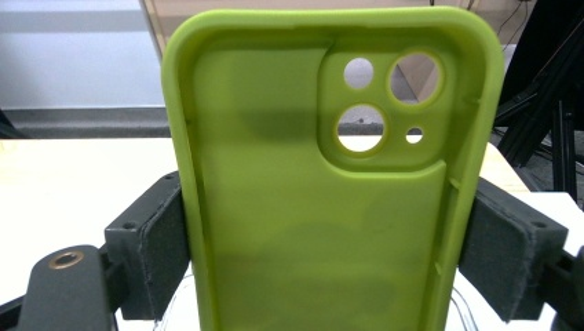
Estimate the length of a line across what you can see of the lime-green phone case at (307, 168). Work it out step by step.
Physical span ≈ 7.1 cm
Opposite edges: (179, 168), (480, 168)
Apparent span = 480 − 179 = 301 px
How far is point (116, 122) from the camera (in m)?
1.414
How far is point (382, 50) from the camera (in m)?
0.068
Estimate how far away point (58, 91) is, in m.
1.321
